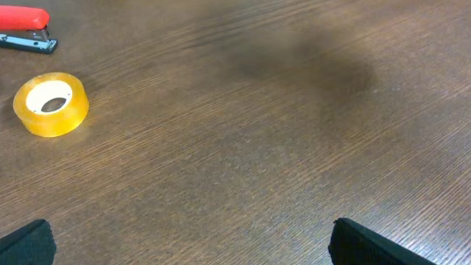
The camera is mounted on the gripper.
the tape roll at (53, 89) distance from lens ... 242 mm
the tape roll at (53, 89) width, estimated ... 52 mm
